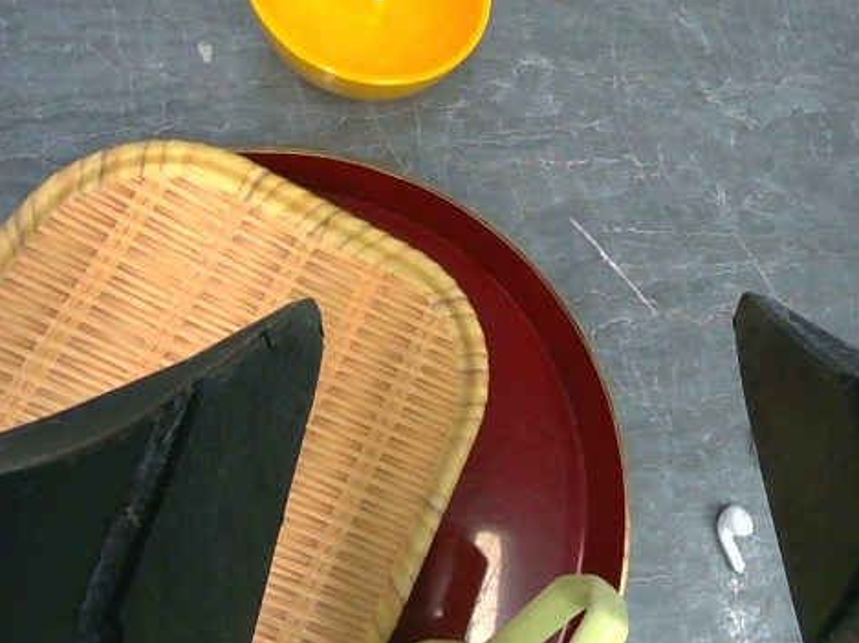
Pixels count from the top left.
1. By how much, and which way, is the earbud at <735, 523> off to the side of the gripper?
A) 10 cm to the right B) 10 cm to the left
A) 10 cm to the right
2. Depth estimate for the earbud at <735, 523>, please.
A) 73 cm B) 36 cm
B) 36 cm
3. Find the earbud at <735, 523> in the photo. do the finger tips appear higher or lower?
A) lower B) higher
B) higher
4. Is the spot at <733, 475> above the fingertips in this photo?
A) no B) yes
A) no
